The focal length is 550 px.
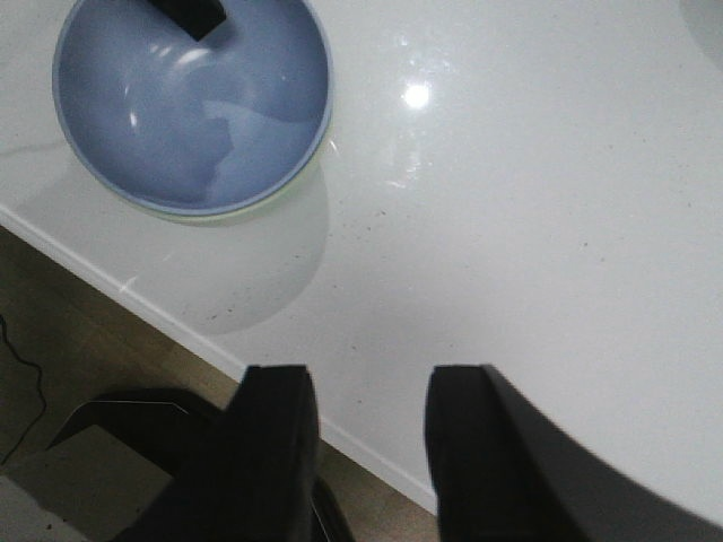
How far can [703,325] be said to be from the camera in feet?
1.031

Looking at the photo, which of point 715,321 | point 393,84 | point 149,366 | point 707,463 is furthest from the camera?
point 149,366

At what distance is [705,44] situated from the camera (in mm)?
367

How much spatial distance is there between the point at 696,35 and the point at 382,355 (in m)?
0.296

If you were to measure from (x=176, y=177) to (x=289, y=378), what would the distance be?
244 mm

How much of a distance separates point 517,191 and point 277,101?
154 mm

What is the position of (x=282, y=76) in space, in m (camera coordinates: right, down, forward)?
(-0.044, -0.107, 0.328)

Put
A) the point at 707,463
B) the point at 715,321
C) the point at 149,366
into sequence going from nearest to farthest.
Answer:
the point at 707,463, the point at 715,321, the point at 149,366

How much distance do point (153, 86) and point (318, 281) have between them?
149mm

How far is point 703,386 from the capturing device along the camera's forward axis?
0.305 metres

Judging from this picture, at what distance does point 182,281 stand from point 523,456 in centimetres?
27.2

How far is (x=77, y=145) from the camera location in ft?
0.887

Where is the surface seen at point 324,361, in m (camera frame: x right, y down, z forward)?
(-0.018, 0.058, 0.309)

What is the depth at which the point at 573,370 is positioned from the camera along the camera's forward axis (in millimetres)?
308

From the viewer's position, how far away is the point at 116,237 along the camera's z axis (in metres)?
0.329

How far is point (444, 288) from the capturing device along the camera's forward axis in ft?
1.052

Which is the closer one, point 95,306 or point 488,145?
point 488,145

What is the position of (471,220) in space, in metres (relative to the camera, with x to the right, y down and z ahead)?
(0.068, -0.022, 0.332)

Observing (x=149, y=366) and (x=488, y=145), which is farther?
(x=149, y=366)

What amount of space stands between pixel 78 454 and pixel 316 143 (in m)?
0.700

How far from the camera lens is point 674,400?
0.303 meters

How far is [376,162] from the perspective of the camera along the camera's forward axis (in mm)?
344
